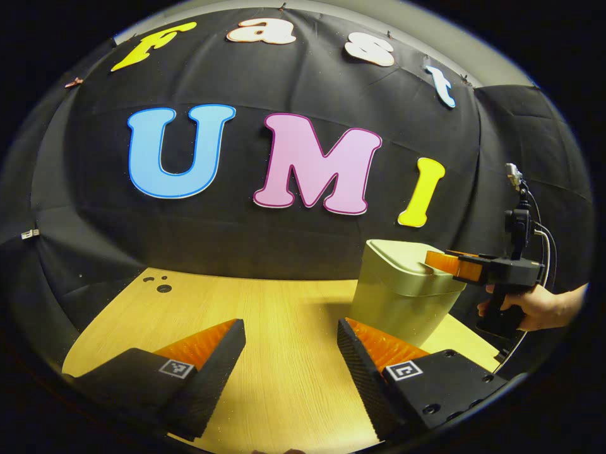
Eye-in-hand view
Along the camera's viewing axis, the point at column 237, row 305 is 0.540 meters out.
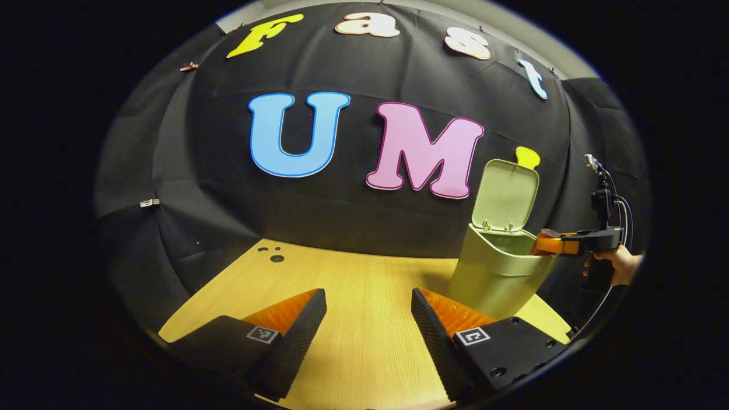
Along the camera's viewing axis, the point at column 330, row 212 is 0.609 meters out.
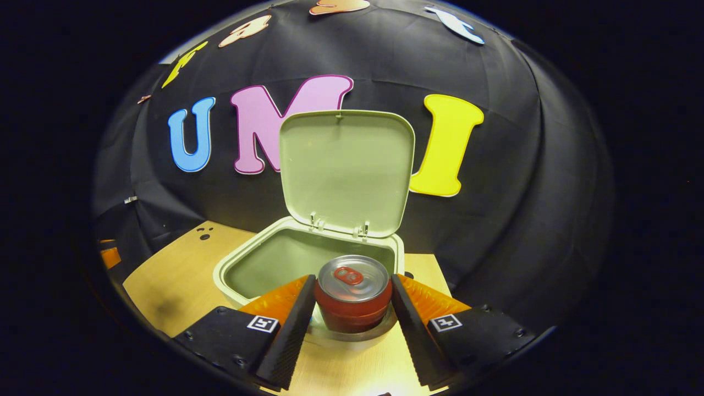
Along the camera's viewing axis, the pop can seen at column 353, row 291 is 0.105 meters out.
